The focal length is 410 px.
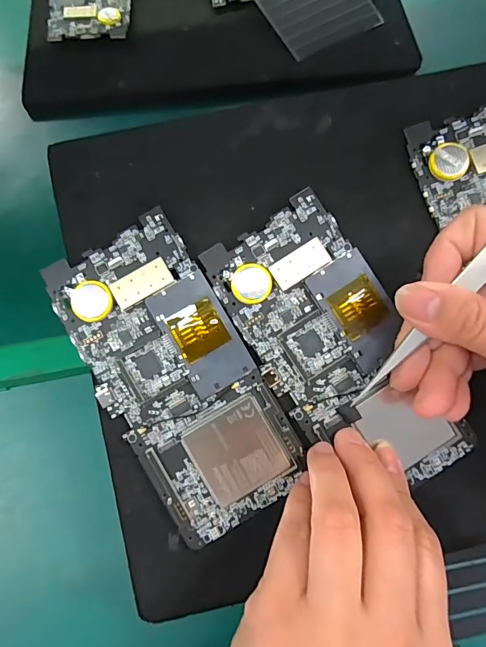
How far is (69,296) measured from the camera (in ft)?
0.653

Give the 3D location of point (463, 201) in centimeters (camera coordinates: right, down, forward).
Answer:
(11.9, -6.7, 22.8)

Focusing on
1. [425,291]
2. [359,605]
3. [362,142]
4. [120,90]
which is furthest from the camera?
[120,90]

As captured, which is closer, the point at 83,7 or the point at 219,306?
the point at 219,306

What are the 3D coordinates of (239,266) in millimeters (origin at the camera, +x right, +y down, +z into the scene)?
(-2, -29, 210)

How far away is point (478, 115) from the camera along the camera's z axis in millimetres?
230

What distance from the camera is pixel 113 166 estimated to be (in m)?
0.215

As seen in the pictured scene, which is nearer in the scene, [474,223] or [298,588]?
[298,588]

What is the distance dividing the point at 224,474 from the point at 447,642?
0.342ft

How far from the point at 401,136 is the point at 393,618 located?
0.226m

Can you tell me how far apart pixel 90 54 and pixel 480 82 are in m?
0.297

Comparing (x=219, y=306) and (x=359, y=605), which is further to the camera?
(x=219, y=306)

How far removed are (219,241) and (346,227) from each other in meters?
0.072

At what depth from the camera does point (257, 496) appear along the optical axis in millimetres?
206

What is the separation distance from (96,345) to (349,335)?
128 millimetres

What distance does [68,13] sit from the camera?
0.344 m

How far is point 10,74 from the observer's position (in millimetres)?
357

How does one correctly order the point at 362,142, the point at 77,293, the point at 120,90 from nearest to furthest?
1. the point at 77,293
2. the point at 362,142
3. the point at 120,90

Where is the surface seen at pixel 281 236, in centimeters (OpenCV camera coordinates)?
(2.0, -4.5, 21.2)

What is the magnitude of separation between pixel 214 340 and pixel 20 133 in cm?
27.1

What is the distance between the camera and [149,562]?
206 millimetres

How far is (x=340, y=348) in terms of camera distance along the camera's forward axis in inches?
8.39

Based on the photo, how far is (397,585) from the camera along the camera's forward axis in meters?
0.154
